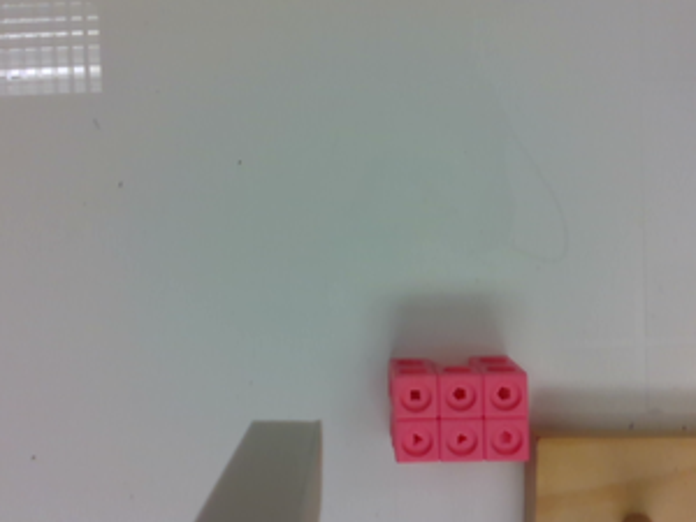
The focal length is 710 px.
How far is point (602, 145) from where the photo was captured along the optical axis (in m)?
0.335

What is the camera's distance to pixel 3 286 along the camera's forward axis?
33.3 centimetres

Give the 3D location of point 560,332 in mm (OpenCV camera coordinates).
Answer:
(101, 34, 337)

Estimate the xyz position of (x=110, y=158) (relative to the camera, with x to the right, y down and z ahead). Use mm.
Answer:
(-110, -47, 332)

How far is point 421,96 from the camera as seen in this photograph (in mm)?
333

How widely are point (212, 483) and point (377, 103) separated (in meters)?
0.194

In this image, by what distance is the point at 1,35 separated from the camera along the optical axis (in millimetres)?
329

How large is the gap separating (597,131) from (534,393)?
0.127m

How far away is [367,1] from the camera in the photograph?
1.087 feet

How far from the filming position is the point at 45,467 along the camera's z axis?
13.21 inches

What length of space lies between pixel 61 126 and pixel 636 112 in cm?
26.7

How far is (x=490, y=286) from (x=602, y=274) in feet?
0.173

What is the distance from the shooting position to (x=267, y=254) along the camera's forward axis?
33.4 cm

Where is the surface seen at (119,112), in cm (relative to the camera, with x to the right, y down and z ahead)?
(-10.5, -6.8, 33.1)

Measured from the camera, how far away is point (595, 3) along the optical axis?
0.332 metres

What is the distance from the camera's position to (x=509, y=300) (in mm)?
336

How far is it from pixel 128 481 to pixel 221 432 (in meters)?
0.048

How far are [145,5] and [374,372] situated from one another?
20.0 centimetres
